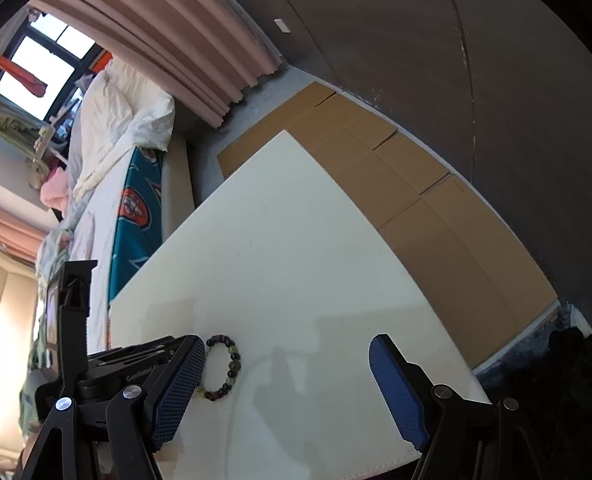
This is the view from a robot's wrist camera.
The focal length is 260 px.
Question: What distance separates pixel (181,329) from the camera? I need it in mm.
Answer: 274

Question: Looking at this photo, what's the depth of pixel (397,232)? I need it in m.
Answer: 0.667

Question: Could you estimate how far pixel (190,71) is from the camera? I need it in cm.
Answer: 117.8

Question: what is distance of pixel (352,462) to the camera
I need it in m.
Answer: 0.128

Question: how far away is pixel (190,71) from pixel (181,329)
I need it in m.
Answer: 1.482

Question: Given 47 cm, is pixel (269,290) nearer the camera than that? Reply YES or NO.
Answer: YES

